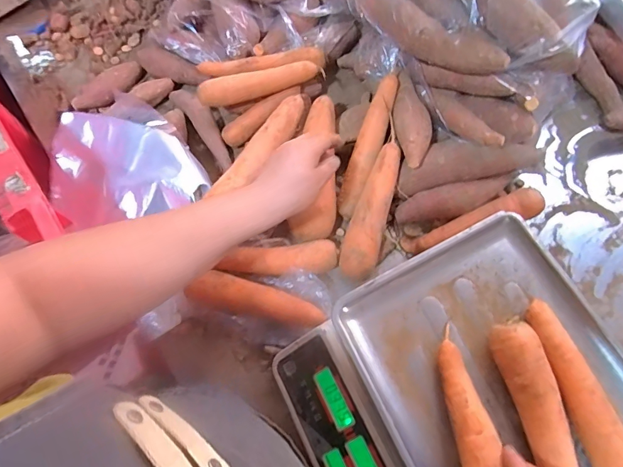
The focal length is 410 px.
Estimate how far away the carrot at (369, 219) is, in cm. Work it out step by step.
Opposite edges: (387, 142), (354, 280)
Real size ~ 18.3 cm
Size in pixels = sqrt((387 - 354)**2 + (280 - 142)**2) = 142 px
Distance = focal length * real size / size in pixels = 410 * 18.3 / 142 = 52.8 cm
